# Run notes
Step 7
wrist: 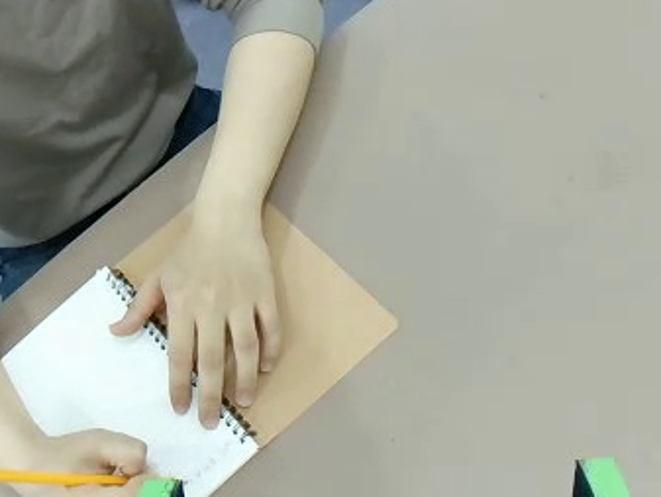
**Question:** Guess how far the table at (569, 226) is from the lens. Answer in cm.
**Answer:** The camera is 54.5 cm from the table at (569, 226).

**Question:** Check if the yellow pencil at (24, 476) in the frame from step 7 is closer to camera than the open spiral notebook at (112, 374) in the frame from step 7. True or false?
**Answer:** true

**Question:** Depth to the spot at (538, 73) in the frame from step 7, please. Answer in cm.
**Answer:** It's 62.2 cm away.

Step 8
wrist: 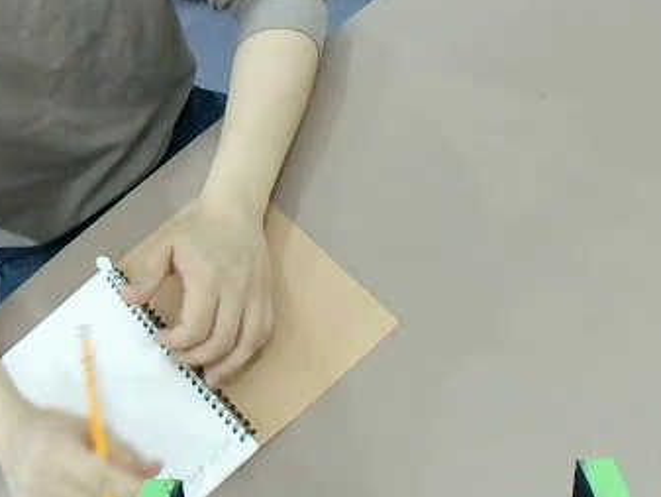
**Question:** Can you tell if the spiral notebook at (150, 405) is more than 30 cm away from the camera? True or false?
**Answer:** true

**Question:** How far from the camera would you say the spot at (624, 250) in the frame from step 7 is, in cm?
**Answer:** It's roughly 52.8 cm from the lens.

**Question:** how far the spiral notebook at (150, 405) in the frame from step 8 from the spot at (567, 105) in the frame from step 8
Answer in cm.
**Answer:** About 43.5 cm, straight-line.

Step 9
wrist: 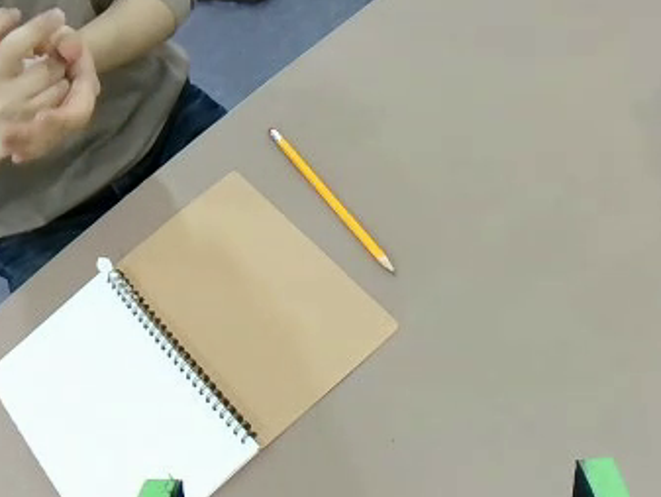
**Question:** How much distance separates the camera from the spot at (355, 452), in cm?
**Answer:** Maybe 48.7 cm.

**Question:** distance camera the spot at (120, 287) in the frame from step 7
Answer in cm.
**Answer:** I'd estimate 57.0 cm.

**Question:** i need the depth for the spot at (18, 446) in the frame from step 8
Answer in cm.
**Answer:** 45.2 cm.

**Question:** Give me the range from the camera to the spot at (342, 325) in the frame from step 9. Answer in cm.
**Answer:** 53.5 cm or so.

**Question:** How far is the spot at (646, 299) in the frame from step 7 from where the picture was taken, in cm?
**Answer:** It's 50.6 cm away.

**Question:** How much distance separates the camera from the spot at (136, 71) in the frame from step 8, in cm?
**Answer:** It's 70.1 cm away.

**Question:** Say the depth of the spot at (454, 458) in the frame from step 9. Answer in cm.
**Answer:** Around 47.4 cm.

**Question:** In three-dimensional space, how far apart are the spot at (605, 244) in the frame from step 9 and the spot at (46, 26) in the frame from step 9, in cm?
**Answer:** About 45.2 cm apart.

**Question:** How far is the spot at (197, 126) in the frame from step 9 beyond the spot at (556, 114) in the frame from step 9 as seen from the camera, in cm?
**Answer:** I'd say 29.0 cm.

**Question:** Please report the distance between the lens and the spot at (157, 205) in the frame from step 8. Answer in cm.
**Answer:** Close to 61.4 cm.

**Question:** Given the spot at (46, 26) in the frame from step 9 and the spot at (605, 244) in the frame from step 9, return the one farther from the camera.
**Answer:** the spot at (605, 244) in the frame from step 9

